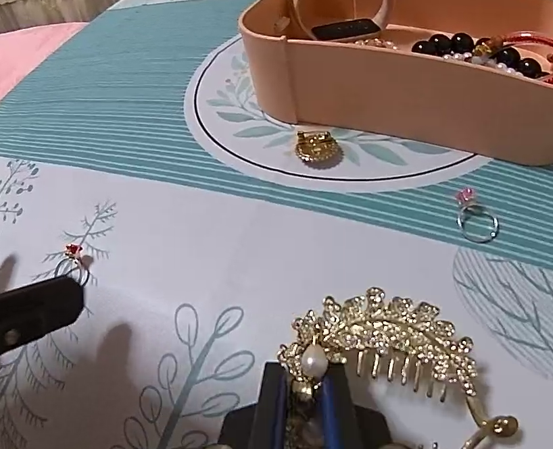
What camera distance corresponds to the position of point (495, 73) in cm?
14.1

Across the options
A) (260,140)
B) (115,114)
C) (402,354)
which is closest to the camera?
(402,354)

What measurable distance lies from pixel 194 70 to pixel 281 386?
0.23m

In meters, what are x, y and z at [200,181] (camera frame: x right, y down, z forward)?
(-0.036, -0.021, 0.193)

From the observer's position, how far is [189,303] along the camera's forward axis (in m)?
0.15

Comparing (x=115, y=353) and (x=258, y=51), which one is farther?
(x=258, y=51)

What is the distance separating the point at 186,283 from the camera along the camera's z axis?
0.16 m

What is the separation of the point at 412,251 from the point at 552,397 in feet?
0.25

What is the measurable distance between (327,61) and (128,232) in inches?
4.61

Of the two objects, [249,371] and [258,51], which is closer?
[249,371]

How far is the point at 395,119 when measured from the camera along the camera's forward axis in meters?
0.18

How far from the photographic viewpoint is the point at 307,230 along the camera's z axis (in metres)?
0.17

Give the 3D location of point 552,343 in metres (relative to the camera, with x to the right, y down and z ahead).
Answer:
(0.097, 0.040, 0.117)

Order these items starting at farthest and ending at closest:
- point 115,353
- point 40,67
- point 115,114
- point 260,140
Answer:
point 40,67, point 115,114, point 260,140, point 115,353

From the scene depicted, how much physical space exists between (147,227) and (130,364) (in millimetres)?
65

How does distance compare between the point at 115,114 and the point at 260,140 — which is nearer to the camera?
the point at 260,140

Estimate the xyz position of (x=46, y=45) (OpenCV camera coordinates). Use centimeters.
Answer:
(-49.8, -39.7, 73.5)

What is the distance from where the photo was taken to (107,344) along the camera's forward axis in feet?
0.49

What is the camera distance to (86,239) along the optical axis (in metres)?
0.18

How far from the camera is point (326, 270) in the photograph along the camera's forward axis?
152mm

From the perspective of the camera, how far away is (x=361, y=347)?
0.383ft

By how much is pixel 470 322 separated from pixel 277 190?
97 millimetres

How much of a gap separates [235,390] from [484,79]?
15.2cm
